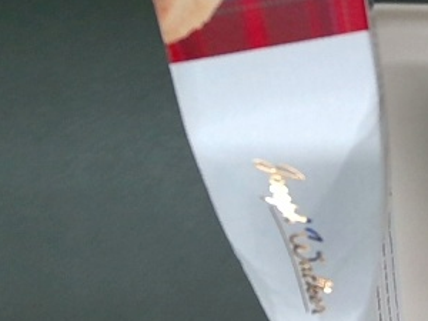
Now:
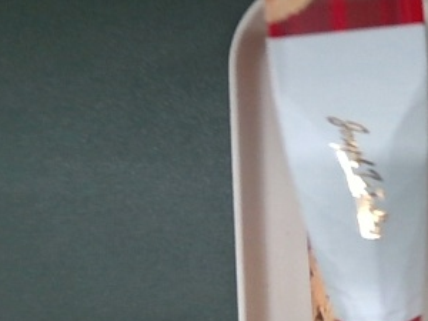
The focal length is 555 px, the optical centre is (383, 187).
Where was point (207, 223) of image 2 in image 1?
hidden
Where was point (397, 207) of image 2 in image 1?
moved
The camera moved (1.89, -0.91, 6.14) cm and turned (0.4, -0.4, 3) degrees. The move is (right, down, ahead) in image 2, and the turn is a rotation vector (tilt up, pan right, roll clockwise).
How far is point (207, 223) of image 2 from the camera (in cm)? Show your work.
Match in image 1: hidden, so can't triangulate
Estimated depth ~ 22.7 cm
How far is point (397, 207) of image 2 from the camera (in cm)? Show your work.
Match in image 1: it moved, so can't triangulate
Estimated depth ~ 13.2 cm
